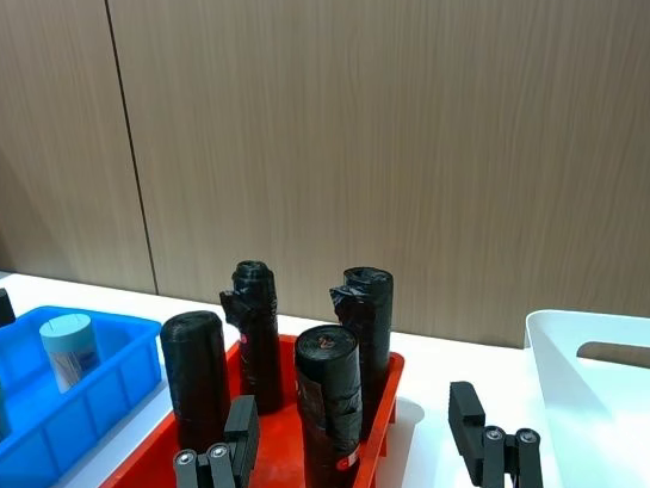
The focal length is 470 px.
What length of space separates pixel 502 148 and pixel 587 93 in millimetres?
97

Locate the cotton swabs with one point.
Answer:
(66,350)

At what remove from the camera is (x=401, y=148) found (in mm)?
563

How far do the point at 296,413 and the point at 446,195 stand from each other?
304 mm

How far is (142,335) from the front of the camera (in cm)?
51.7

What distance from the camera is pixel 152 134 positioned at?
68.4 centimetres

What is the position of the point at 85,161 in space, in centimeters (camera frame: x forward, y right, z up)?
(74.2, -37.1, 12.7)

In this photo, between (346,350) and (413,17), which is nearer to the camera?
(346,350)

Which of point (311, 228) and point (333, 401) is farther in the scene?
point (311, 228)

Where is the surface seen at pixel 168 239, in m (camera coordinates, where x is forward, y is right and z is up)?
(0.736, -0.241, 0.007)

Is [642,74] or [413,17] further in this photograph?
[413,17]

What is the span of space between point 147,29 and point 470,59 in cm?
41.9

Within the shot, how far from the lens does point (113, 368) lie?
0.468m

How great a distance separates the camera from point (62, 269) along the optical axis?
83.9cm

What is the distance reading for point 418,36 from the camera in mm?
515

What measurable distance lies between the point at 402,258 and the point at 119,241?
46.4cm

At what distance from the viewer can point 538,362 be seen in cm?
45.3

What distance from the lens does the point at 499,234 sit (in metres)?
0.555
